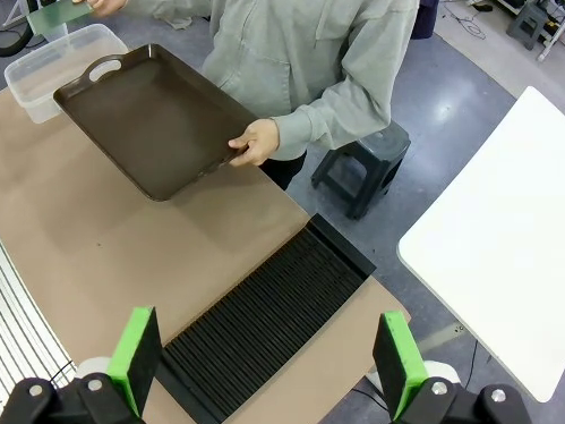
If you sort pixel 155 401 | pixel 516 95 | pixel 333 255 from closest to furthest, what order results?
pixel 155 401 → pixel 333 255 → pixel 516 95

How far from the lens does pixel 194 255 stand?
83.6 centimetres

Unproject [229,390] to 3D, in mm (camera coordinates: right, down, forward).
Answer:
(-95, 329, 699)

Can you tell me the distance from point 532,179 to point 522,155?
95 millimetres

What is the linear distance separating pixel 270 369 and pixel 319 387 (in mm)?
107

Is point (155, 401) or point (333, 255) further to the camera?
point (333, 255)

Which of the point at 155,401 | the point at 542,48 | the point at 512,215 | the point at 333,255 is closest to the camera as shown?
the point at 155,401

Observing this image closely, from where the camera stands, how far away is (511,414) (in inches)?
3.35

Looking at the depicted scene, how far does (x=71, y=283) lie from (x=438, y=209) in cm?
89.4

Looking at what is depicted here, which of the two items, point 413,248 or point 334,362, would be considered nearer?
point 334,362

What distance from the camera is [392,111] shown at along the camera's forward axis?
247.7 centimetres

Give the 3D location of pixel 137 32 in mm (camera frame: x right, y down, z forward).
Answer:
(-952, -1192, 2411)

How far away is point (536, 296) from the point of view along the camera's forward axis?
94.3 cm

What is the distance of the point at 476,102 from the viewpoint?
273.2cm

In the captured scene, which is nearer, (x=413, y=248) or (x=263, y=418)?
(x=263, y=418)

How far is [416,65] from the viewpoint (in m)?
2.800

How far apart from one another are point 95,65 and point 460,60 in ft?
9.907

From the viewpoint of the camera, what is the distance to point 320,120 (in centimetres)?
79.7

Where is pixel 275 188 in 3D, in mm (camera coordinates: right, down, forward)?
(-16, -54, 951)

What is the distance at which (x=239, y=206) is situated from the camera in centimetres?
91.3

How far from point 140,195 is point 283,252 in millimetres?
344

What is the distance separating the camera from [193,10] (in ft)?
2.864

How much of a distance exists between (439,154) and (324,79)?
1.749 meters
